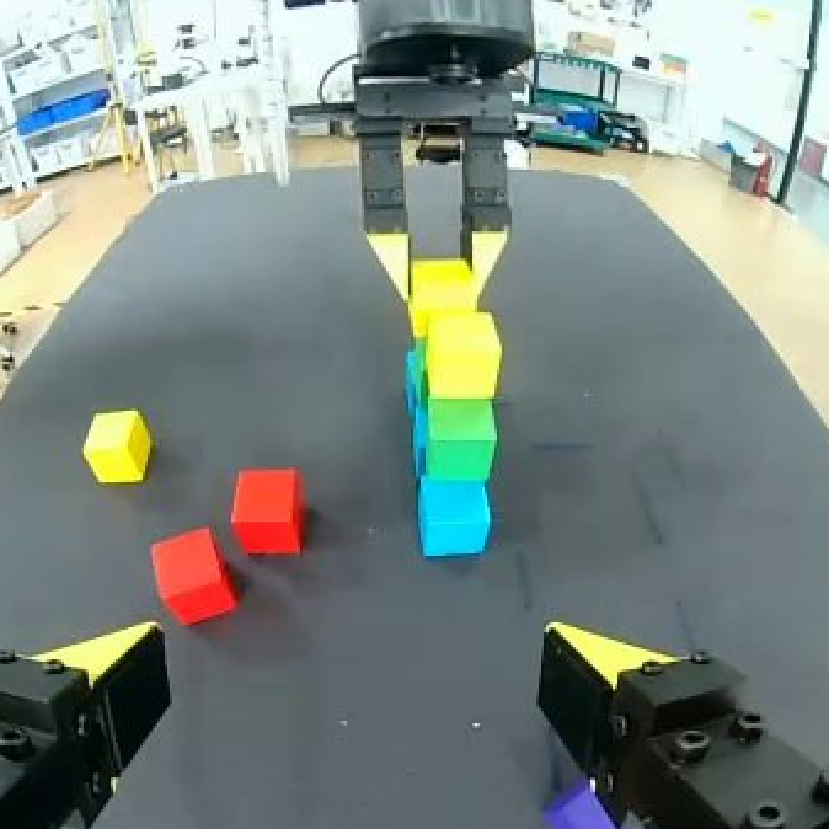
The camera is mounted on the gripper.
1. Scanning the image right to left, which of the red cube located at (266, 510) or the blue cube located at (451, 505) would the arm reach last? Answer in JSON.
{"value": "the red cube"}
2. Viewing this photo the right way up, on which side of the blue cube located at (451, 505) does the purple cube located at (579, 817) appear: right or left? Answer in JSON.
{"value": "right"}
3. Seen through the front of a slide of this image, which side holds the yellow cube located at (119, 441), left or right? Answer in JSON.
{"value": "left"}
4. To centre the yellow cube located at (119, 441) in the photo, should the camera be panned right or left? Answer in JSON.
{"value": "left"}
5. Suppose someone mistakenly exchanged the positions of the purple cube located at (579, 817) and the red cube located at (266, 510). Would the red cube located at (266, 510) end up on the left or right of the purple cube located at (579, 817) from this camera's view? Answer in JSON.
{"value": "right"}
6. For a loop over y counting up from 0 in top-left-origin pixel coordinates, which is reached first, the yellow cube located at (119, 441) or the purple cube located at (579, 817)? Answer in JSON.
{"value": "the yellow cube"}
